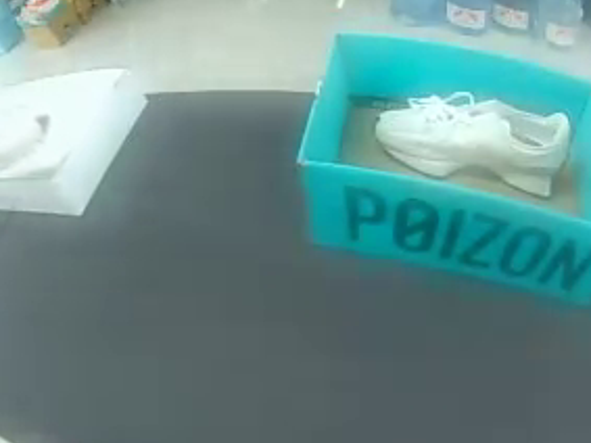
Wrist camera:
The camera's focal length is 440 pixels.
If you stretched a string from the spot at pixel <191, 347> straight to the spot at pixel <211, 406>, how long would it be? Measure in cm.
8.3
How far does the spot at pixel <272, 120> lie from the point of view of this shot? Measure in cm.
75.0
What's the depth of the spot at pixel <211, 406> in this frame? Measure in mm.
482
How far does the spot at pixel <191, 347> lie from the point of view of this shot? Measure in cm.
52.8
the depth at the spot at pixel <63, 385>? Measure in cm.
51.6
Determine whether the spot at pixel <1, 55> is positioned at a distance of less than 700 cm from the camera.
yes
